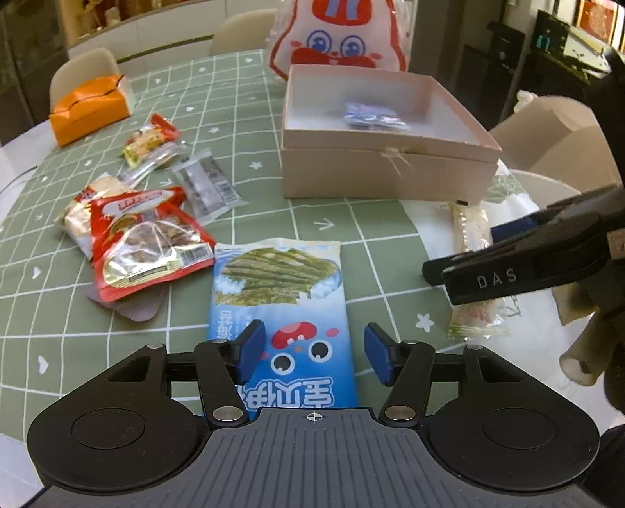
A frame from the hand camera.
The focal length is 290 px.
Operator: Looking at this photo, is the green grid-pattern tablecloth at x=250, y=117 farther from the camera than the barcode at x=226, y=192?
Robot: Yep
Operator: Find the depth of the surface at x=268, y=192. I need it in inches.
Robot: 10.2 in
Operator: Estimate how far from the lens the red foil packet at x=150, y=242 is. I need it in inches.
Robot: 7.7 in
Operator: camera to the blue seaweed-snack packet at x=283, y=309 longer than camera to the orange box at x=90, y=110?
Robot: Nope
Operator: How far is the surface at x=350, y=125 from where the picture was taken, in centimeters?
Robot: 33.8 cm
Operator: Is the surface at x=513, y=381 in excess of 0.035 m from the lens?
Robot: Yep
